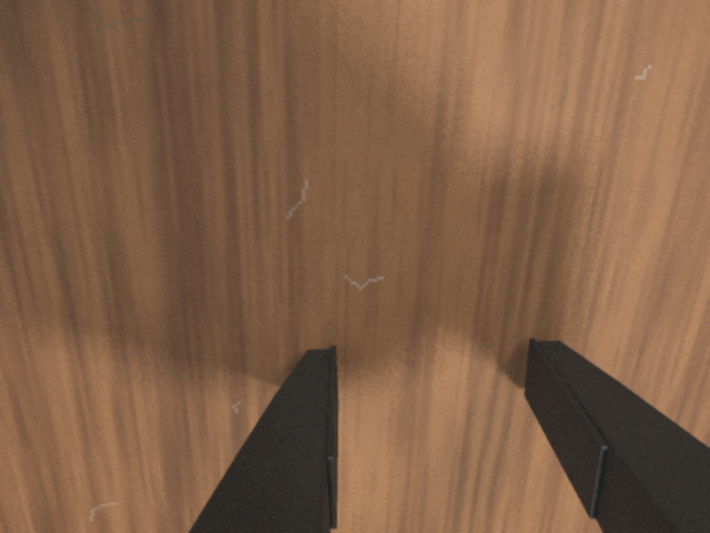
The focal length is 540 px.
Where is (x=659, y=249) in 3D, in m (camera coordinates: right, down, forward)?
(0.061, -0.003, 0.109)

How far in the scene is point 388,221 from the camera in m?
0.106

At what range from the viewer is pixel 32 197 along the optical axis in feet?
0.340

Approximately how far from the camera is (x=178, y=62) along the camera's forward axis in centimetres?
9.5

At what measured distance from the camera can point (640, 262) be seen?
0.362ft

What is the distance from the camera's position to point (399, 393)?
0.122m

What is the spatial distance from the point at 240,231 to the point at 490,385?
0.210ft

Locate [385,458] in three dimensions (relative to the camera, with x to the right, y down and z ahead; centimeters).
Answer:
(0.7, 4.5, 12.8)

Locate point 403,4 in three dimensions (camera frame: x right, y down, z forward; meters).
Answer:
(0.008, -0.044, 0.092)

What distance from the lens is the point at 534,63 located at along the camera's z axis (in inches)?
3.77

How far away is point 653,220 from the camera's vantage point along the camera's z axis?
0.351 feet

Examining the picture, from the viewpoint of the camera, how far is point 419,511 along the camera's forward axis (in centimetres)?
13.5

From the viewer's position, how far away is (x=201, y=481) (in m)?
0.130

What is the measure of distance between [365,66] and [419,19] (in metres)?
0.012
